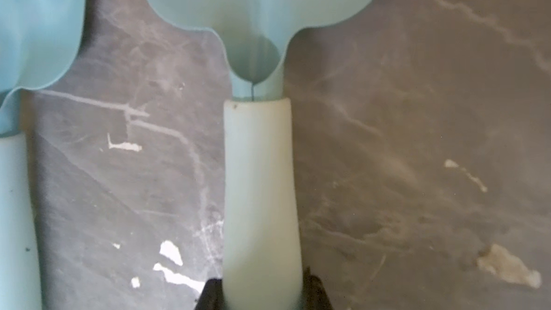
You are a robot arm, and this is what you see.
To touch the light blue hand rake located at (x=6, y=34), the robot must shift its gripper 9.1 centimeters left, 6.2 centimeters up and 5.0 centimeters forward.
